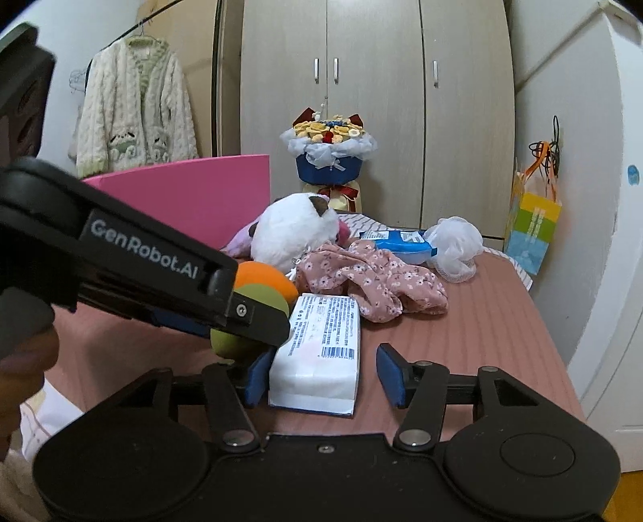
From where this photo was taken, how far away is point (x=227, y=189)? 0.341m.
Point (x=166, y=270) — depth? 0.072m.
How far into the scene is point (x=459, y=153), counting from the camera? 0.929m.
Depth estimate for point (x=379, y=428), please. 0.123m.
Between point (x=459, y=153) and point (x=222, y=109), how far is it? 1.035m.
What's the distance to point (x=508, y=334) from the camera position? 0.197m.
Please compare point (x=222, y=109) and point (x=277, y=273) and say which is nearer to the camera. Point (x=277, y=273).
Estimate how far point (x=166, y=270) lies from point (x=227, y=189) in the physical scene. 0.301m.
